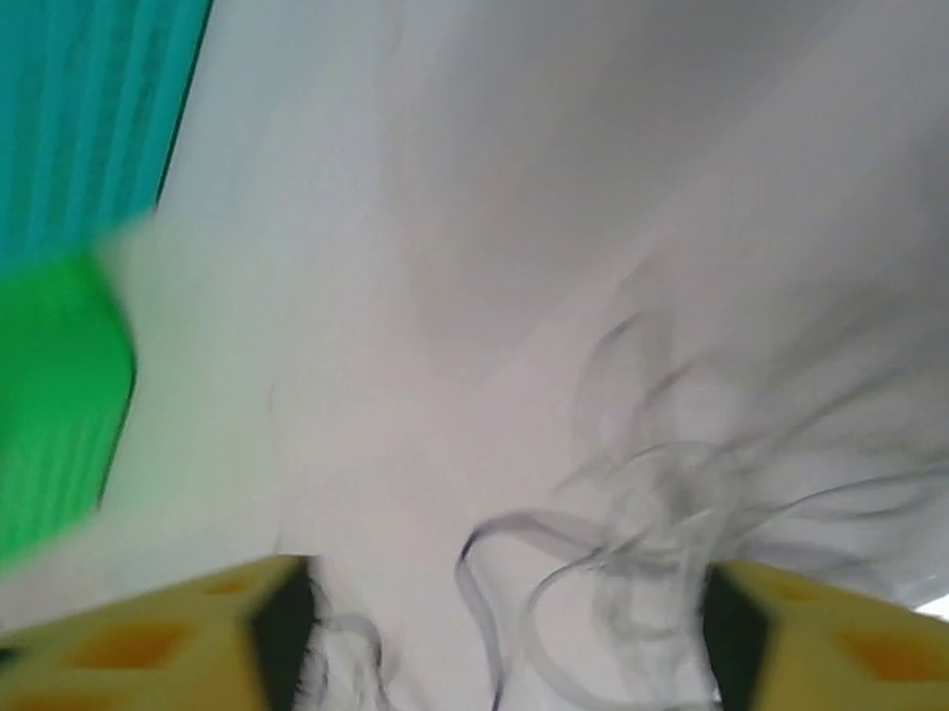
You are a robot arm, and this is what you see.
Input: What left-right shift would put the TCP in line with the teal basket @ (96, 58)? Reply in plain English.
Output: Best guess: 0.132 m left.
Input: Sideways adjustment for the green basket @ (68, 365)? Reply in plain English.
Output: Close to 0.211 m left.
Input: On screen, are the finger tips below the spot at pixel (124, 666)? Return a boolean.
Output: False.
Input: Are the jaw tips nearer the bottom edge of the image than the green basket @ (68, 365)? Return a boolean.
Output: True.
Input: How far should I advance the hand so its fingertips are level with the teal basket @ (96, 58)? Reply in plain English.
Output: Close to 0.149 m.
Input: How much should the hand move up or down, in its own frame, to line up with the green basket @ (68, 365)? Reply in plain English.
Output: Shift 0.060 m down.
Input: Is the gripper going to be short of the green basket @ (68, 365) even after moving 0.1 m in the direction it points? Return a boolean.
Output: true
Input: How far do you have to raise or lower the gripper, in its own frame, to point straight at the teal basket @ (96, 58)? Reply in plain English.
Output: Shift 0.072 m up to line up.
